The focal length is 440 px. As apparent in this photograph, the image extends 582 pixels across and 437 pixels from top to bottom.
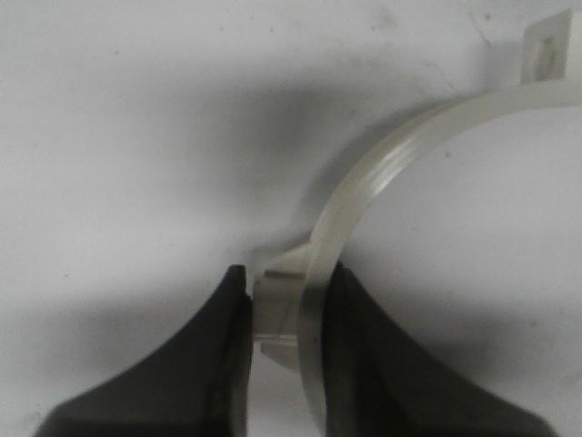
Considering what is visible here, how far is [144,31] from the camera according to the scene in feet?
0.42

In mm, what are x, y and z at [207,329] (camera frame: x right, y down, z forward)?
(-17, 26, 88)

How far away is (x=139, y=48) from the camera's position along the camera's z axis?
13.0cm

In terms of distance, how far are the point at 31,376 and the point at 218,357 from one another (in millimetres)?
91

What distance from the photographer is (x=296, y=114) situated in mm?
135

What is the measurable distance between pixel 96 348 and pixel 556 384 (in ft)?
0.49

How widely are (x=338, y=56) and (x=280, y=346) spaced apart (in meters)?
0.09

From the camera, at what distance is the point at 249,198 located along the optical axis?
0.447 feet

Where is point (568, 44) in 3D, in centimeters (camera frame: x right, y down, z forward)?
(6.6, -3.7, 10.7)

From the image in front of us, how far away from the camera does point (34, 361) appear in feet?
0.44

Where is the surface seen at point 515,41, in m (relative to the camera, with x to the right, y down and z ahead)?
(0.069, -0.049, 0.139)

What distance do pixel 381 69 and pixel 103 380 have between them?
0.416 feet

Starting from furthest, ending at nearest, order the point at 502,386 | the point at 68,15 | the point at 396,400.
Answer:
the point at 502,386 > the point at 68,15 > the point at 396,400

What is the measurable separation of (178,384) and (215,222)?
7.2 centimetres

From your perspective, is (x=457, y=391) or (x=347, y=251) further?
(x=347, y=251)

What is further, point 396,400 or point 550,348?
point 550,348

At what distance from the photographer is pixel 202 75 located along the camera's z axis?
13.2 cm

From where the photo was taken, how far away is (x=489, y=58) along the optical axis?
0.456 feet

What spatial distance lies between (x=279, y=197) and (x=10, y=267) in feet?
0.27

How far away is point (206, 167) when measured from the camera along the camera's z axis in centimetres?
13.4

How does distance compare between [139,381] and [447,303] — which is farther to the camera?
[447,303]

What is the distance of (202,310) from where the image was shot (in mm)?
97

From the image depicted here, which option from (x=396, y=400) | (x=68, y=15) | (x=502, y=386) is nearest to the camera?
(x=396, y=400)
